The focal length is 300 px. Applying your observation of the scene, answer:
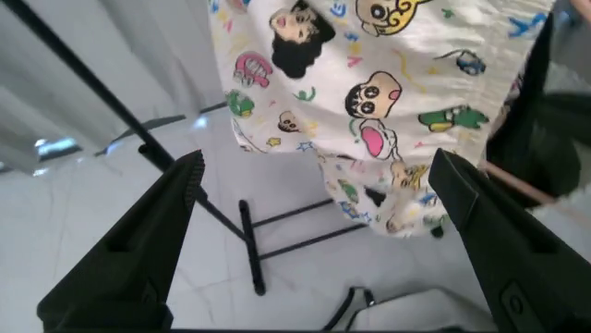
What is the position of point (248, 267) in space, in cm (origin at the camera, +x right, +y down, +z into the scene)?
(-17.8, 39.2, 118.6)

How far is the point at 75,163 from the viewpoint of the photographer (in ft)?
5.234

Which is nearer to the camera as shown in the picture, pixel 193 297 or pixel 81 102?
pixel 193 297

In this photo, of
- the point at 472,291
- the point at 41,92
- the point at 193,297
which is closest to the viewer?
the point at 472,291

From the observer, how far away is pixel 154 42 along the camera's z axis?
49.77 inches

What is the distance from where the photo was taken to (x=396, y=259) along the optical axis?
111.6 cm

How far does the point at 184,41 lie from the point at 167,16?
0.441ft

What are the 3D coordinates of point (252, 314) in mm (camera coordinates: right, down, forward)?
(-152, 534, 1100)

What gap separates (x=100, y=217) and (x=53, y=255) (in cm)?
24.8

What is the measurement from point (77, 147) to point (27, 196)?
0.338 m

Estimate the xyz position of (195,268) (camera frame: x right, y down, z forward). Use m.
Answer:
(-0.401, 0.407, 1.218)

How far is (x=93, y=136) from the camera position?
5.006 ft

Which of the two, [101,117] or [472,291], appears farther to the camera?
[101,117]

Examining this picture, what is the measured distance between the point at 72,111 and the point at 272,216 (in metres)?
1.091

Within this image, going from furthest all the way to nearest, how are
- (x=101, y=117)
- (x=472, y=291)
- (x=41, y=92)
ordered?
1. (x=101, y=117)
2. (x=41, y=92)
3. (x=472, y=291)

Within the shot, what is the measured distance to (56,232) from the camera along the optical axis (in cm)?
140.7

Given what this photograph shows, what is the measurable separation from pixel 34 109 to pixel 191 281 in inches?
39.86

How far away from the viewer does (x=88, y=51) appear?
1210 millimetres

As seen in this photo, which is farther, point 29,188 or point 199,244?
point 29,188

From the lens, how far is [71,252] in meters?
1.346

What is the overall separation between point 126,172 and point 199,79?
604mm

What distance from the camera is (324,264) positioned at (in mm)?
1148

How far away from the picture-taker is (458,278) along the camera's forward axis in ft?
3.465
